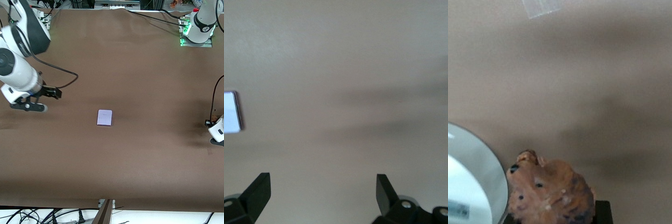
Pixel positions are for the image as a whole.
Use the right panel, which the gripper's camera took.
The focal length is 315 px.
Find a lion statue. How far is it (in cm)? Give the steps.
Location: (550, 205)
Edges: (515, 222), (593, 218)
Size in pixels = sqrt((593 - 515)^2 + (222 - 218)^2) = 78 px
Real size ≈ 3.3 cm
Distance = focal length * real size / size in pixels = 315 * 3.3 / 78 = 13.3 cm
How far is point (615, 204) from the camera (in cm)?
25.5
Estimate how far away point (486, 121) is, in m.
0.24
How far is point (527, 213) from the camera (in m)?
0.13
